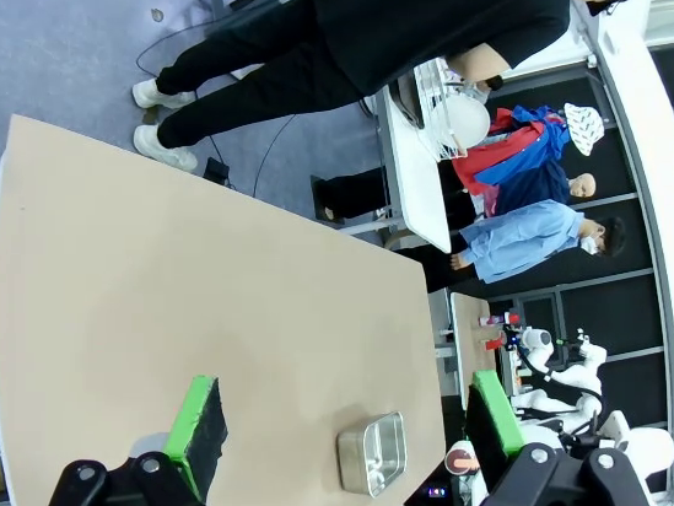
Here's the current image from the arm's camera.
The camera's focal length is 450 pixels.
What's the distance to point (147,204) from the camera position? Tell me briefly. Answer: Around 17.2 inches.
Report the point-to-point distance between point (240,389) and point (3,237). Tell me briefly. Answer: Straight line: 12.7 inches.
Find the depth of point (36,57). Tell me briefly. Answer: Maybe 43.1 inches.
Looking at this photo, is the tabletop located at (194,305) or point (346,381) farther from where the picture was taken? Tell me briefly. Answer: It's point (346,381).
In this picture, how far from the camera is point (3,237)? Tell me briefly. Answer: About 11.2 inches.
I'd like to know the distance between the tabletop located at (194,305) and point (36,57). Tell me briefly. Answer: Estimated: 48.1 inches.
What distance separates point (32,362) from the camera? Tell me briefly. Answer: 11.4 inches from the camera.
